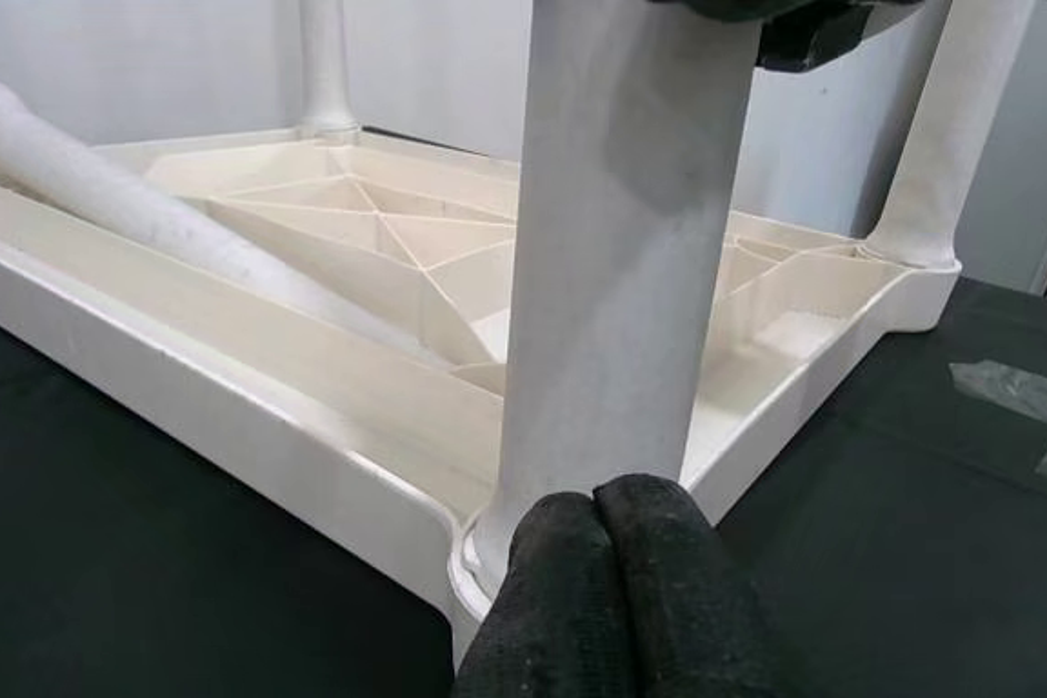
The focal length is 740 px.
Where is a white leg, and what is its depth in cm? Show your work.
Position in the image: (986, 31)
Edges: (916, 116), (985, 137)
Span in the image = sqrt((985 - 916)^2 + (137 - 116)^2) = 72 px
True span: about 3.4 cm
Depth = focal length * true span / span in the image = 740 * 3.4 / 72 = 34.9 cm
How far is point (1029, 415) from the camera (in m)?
0.337
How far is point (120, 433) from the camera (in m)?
0.250
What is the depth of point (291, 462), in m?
0.194
